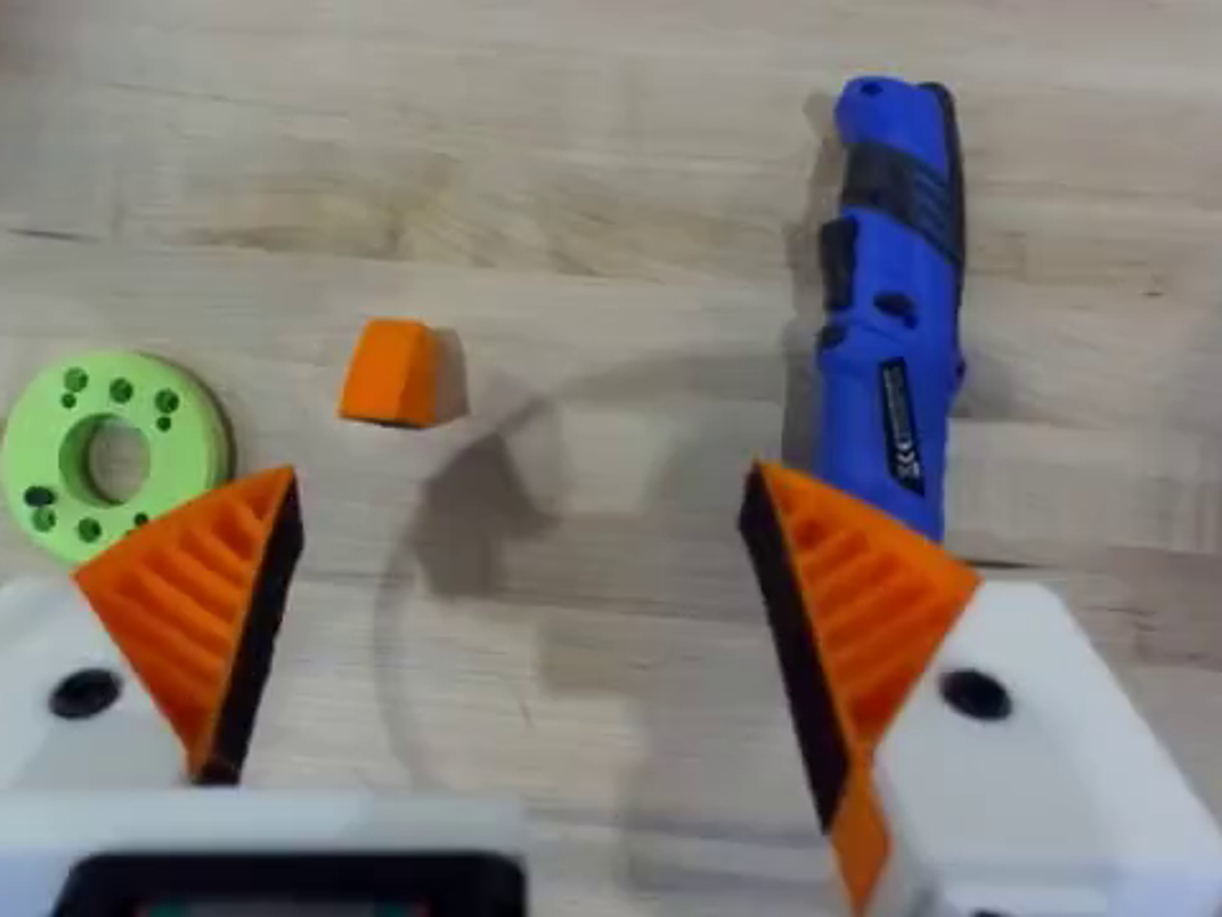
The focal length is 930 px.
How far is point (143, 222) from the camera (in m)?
0.40
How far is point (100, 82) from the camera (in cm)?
39.7
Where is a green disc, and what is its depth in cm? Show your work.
Location: (103, 385)
Opposite edges: (6, 499), (203, 387)
Size in pixels = sqrt((203 - 6)**2 + (499 - 387)**2) = 227 px
Actual size ~ 9.1 cm
Depth = focal length * actual size / size in pixels = 930 * 9.1 / 227 = 37.3 cm
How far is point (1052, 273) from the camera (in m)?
0.38
